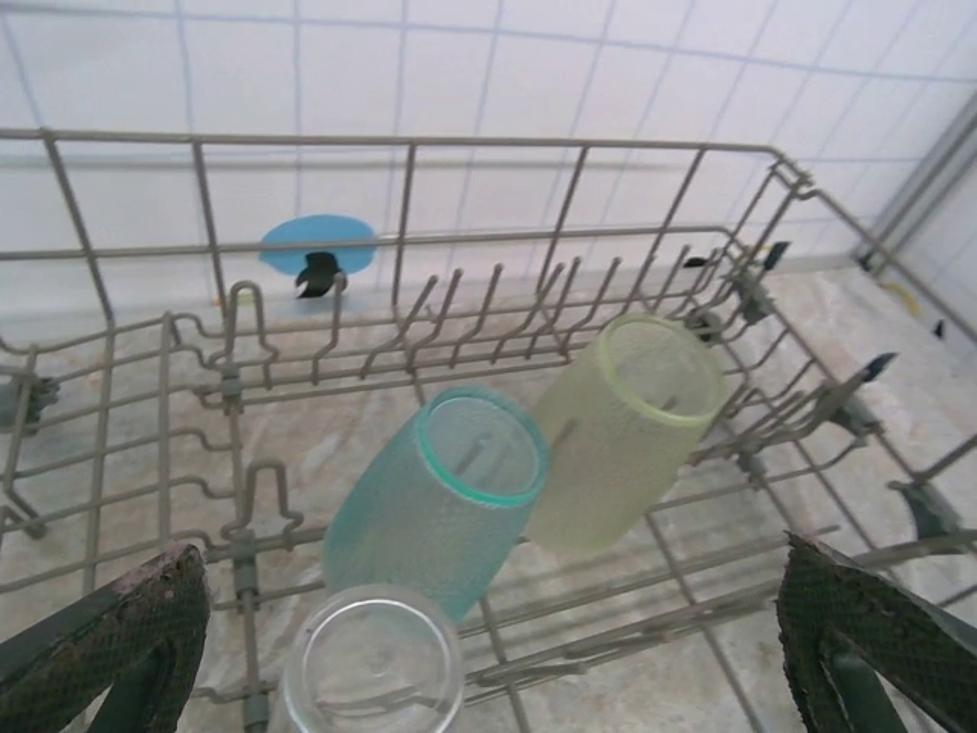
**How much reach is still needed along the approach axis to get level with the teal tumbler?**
Roughly 3.8 inches.

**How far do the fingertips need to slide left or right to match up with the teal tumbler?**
That's 0.8 inches left.

